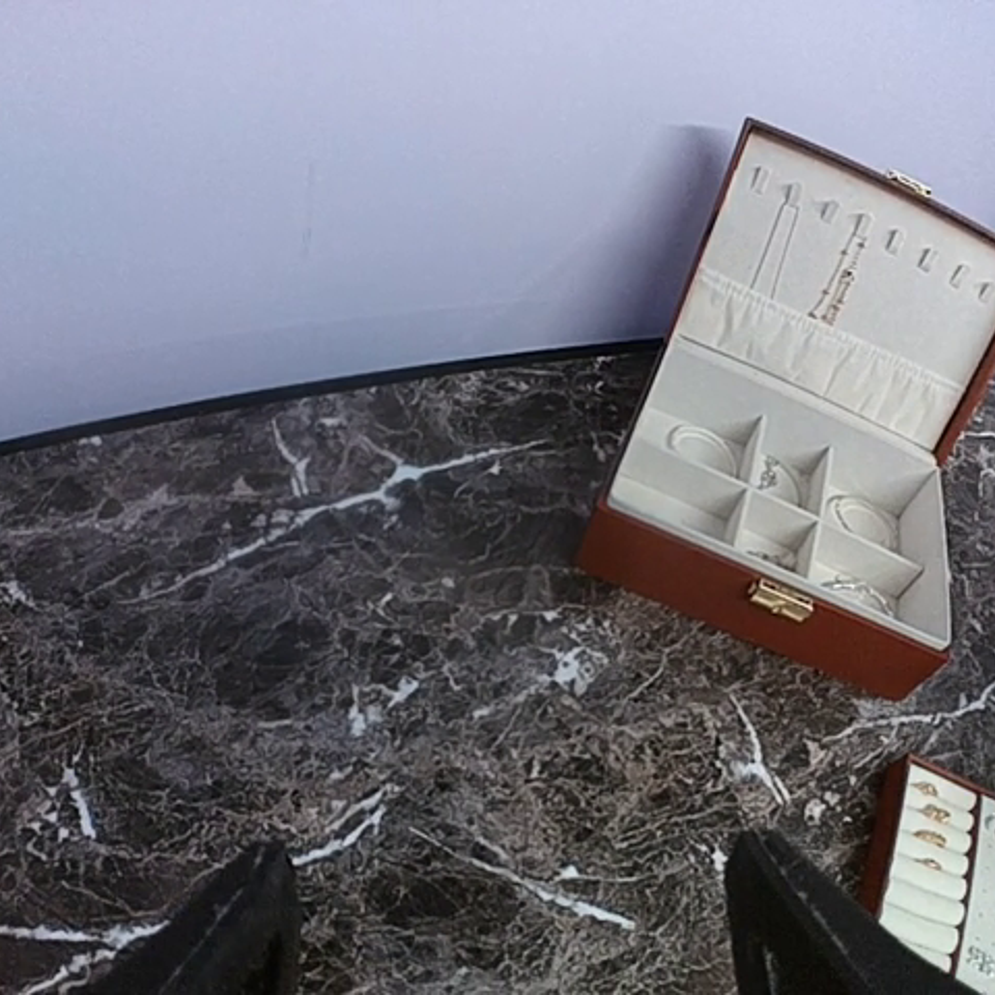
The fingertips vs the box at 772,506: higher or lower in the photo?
lower
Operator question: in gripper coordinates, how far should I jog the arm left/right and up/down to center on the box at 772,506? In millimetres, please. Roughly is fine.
172 millimetres to the right; 94 millimetres down
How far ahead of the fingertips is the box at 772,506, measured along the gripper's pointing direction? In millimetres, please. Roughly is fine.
337 millimetres
